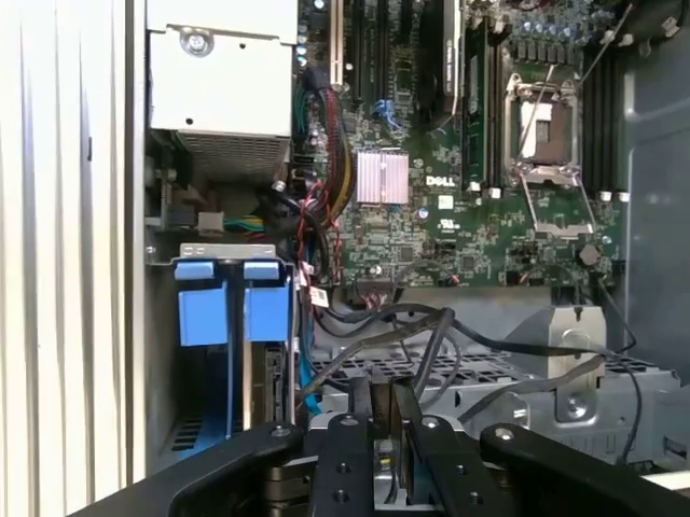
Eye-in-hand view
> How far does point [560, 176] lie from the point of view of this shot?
38.9 cm
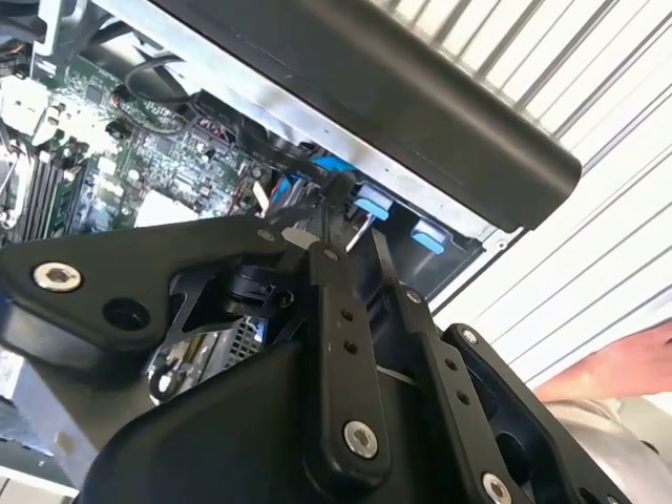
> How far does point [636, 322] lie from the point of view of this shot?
41.4 cm
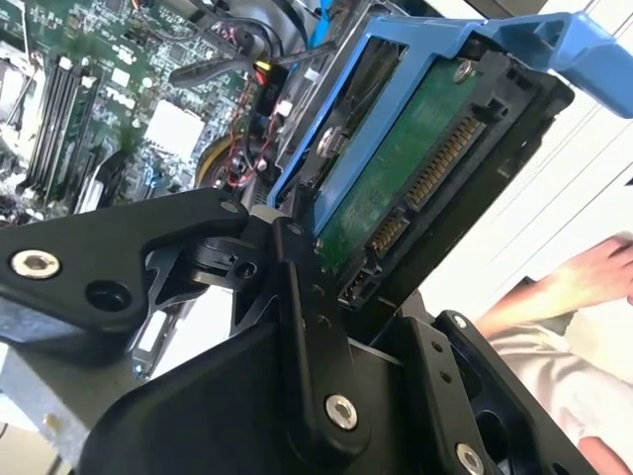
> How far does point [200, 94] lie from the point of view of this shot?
36.0 cm
